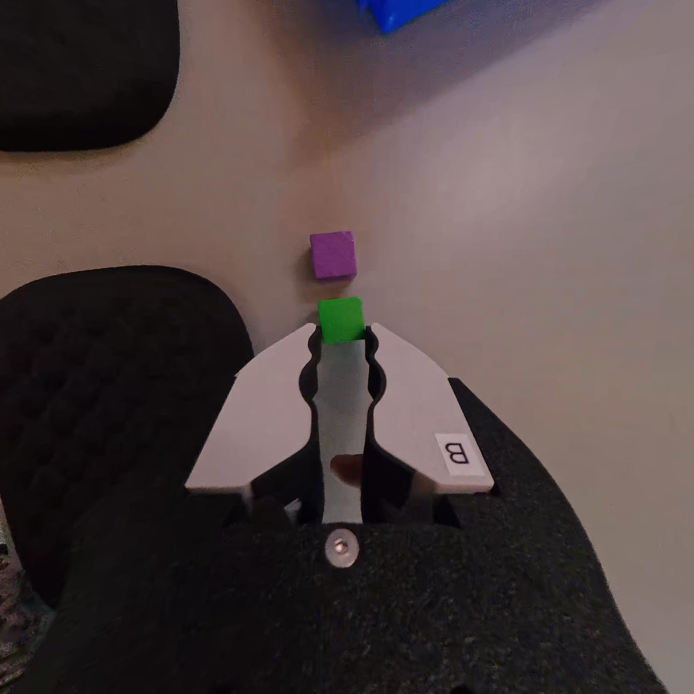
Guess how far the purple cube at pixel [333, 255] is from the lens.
I'd say 13.6 centimetres.

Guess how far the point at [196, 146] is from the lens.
I'd say 14.6 centimetres.

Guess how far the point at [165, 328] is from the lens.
I'd say 13.7 centimetres.

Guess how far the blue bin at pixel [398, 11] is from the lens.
I'd say 13.2 centimetres.

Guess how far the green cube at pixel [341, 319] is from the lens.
I'd say 13.3 centimetres.

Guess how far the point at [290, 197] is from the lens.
I'd say 15.1 centimetres.

